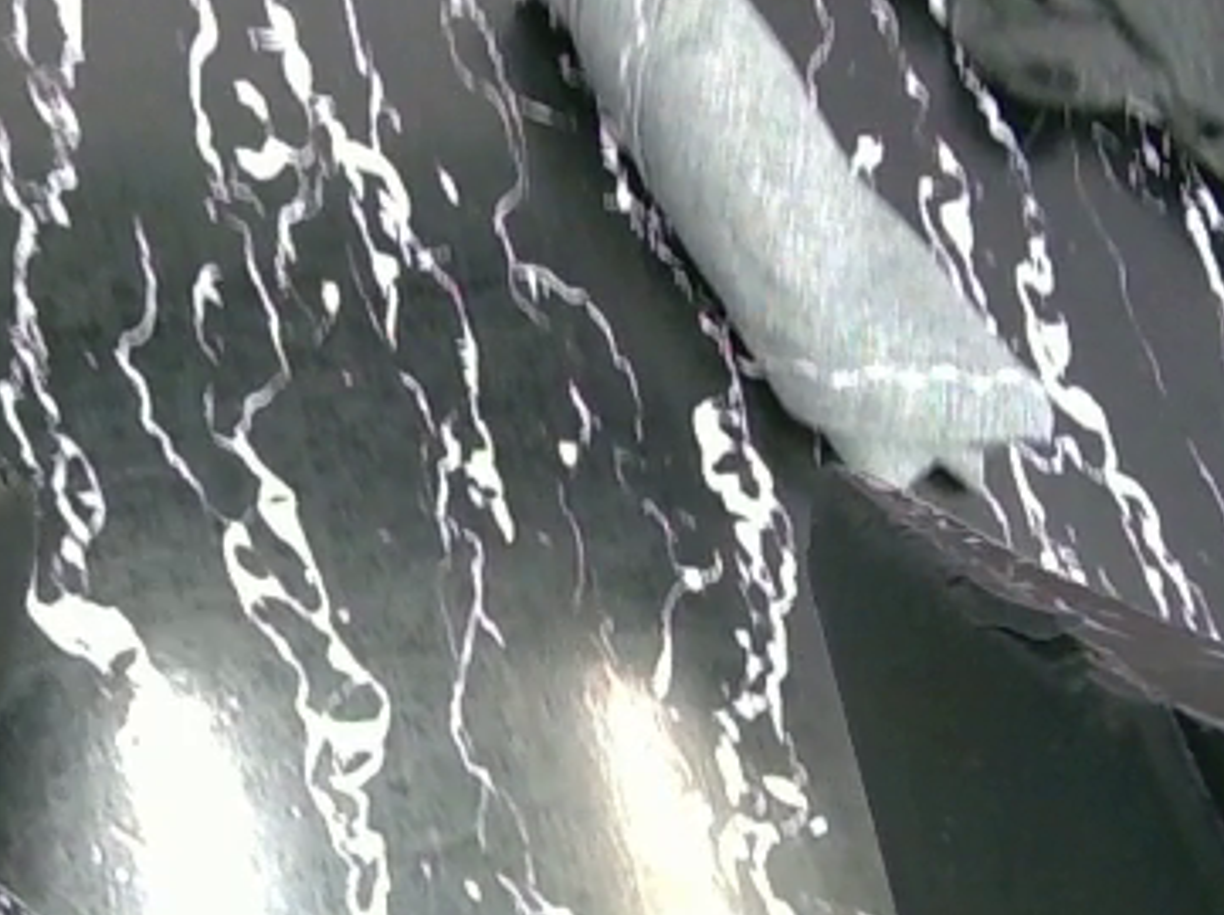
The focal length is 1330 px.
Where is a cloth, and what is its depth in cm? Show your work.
Pixel: (866, 337)
Opposite edges: (691, 256), (839, 149)
Size in pixels = √((839 − 691)² + (256 − 149)²) = 183 px
True size ≈ 6.1 cm
Depth = focal length × true size / size in pixels = 1330 × 6.1 / 183 = 44.3 cm
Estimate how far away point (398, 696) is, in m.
0.38
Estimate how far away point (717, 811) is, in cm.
40.4
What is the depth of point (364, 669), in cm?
37.4
